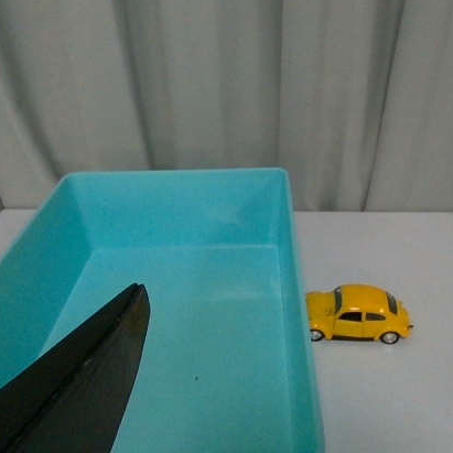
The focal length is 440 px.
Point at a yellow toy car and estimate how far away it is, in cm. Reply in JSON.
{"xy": [364, 312], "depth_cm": 38.9}
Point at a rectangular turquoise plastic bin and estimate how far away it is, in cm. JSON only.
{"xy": [225, 384], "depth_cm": 36.1}
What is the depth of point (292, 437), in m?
0.325
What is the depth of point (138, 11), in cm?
45.4
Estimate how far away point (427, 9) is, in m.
0.430
